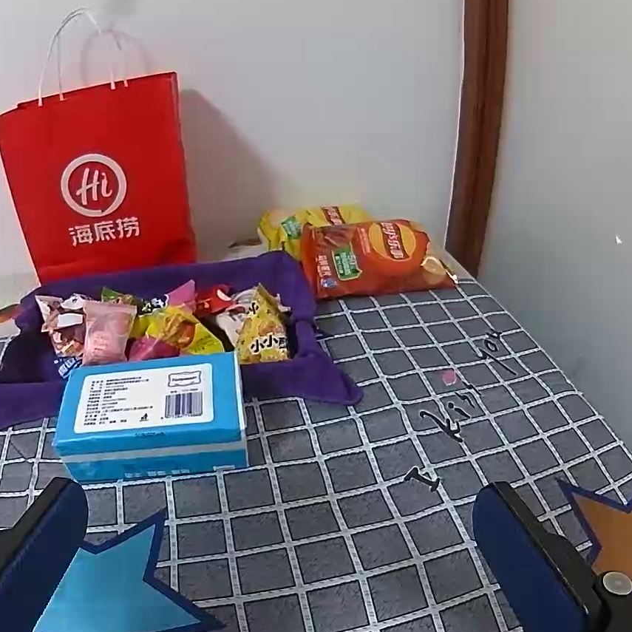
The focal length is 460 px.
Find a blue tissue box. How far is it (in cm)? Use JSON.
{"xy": [151, 418], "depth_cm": 34.4}
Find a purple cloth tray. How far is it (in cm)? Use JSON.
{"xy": [23, 391], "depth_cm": 40.2}
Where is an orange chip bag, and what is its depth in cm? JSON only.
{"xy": [381, 254], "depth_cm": 55.9}
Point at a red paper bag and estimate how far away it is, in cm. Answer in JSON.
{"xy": [93, 161], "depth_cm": 48.3}
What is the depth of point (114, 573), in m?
0.293
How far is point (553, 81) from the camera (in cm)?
47.4
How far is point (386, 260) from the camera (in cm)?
55.8
